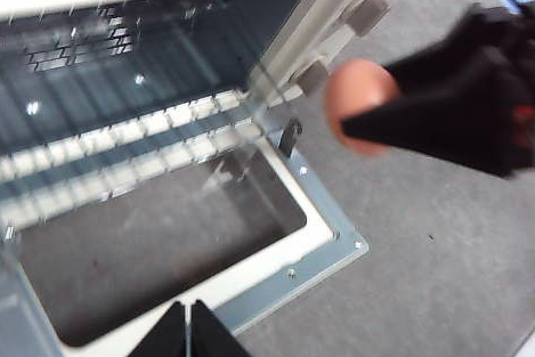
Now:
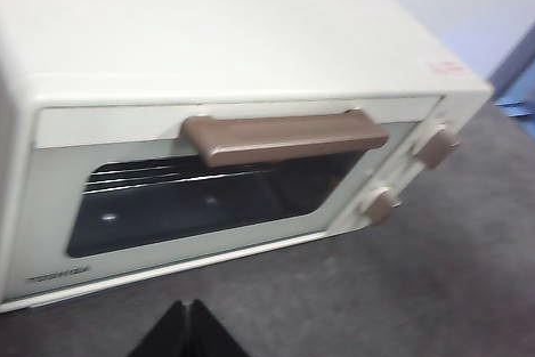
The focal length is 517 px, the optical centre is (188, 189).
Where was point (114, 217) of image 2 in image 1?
[39, 106]
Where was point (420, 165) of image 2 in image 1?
[352, 32]
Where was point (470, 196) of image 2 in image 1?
[408, 47]
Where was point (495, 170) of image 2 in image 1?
[435, 16]
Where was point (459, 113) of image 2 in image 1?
out of view
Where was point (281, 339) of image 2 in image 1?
[218, 212]
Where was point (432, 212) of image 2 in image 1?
hidden
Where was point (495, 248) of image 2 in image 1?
hidden
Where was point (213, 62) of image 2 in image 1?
out of view
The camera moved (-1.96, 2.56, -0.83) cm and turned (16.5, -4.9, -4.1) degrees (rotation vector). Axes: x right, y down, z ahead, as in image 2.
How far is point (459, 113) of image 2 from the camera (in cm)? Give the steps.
Same point in image 1: out of view, so can't triangulate
Depth by eye ≈ 40.5 cm
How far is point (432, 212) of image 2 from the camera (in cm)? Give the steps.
Same point in image 1: hidden, so can't triangulate
Depth by eye ≈ 63.7 cm
